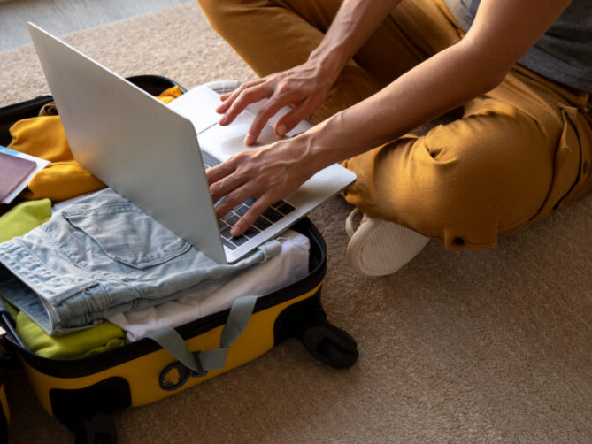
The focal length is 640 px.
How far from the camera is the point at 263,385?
1.09m

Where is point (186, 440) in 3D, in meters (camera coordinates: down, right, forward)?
(0.34, -0.17, 1.01)

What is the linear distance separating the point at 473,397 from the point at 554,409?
13 centimetres

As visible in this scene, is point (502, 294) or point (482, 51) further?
point (502, 294)

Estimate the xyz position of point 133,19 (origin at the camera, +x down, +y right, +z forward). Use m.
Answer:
(-0.59, -0.47, 1.85)

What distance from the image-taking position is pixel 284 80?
1.16 metres

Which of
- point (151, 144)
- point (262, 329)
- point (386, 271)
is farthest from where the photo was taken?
point (386, 271)

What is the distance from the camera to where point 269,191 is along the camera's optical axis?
1001 millimetres

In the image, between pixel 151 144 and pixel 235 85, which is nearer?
pixel 151 144

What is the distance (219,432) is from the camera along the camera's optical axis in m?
1.02

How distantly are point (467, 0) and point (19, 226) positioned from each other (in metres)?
0.89

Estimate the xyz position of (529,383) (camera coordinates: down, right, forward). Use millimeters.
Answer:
(279, 404, 1120)

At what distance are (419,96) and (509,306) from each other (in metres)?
0.47

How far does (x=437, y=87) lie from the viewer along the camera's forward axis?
102 cm

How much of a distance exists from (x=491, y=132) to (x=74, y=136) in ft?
2.32

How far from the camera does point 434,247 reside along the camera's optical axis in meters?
1.33

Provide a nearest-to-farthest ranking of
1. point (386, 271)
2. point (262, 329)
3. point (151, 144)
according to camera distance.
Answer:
point (151, 144)
point (262, 329)
point (386, 271)

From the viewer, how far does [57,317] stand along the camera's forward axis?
2.90 ft

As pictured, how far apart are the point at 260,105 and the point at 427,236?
40 cm

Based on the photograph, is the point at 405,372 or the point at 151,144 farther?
the point at 405,372

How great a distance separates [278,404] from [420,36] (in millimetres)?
770

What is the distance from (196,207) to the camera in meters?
0.91

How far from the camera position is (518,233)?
1.37m
